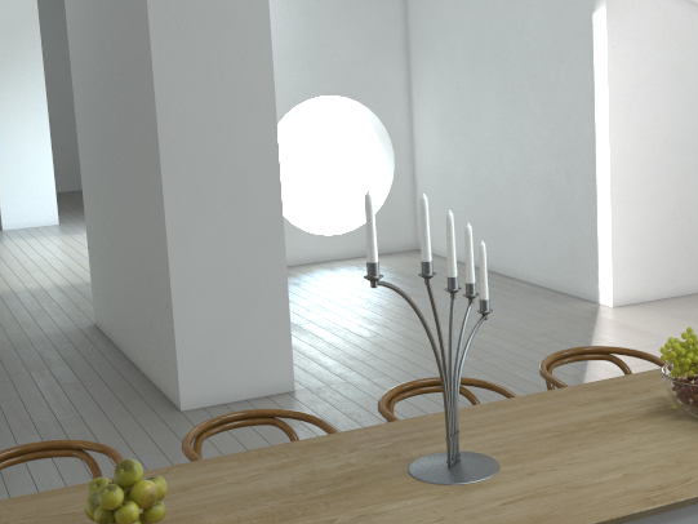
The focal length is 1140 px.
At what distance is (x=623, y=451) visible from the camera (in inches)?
132

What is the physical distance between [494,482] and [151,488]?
945 millimetres

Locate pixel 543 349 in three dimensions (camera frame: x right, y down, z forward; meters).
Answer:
(1.30, 0.58, 7.56)

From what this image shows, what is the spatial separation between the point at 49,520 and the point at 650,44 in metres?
6.54

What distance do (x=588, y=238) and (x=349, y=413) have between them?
316cm

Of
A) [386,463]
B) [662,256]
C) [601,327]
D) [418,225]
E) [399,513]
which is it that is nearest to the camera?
[399,513]

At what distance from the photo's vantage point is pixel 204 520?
10.0ft

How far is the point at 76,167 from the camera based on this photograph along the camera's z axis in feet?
62.8

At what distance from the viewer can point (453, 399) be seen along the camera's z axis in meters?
3.29

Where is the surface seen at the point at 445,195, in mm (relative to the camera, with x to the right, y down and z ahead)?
(932, -640, 10958)

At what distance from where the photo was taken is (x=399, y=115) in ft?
37.3

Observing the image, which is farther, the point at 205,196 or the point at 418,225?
the point at 418,225

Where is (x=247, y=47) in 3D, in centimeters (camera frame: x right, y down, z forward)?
(-58, -123, 656)

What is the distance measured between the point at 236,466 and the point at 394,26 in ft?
27.4

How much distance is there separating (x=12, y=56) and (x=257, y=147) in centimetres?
897

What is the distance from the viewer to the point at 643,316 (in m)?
8.27

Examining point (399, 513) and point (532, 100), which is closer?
point (399, 513)

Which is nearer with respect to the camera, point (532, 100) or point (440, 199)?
point (532, 100)

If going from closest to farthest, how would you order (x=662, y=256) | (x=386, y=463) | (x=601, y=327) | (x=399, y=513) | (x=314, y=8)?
(x=399, y=513) → (x=386, y=463) → (x=601, y=327) → (x=662, y=256) → (x=314, y=8)

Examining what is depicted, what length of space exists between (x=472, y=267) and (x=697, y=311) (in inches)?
214

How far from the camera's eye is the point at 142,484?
2.89 metres

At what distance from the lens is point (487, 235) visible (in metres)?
10.3

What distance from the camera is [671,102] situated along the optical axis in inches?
338
